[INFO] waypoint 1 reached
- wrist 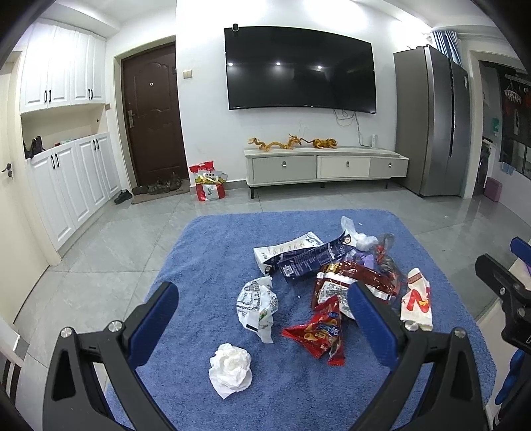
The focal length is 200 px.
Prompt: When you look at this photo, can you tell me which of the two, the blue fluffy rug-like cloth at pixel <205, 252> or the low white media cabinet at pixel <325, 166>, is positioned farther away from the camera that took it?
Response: low white media cabinet

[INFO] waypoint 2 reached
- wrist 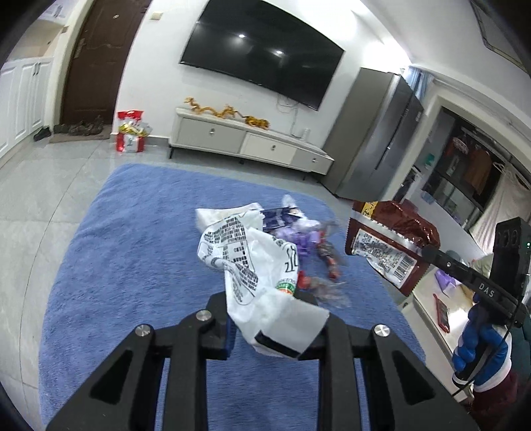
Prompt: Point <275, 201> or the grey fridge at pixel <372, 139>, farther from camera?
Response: grey fridge at pixel <372, 139>

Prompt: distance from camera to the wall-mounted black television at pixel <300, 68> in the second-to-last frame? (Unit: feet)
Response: 4.9

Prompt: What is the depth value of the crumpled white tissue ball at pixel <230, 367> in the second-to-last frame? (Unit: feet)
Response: 0.6

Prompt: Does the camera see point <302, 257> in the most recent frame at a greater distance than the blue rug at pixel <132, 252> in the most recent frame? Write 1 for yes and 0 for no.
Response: 1

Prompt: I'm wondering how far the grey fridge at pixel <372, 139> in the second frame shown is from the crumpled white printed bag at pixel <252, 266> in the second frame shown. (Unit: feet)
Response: 7.9

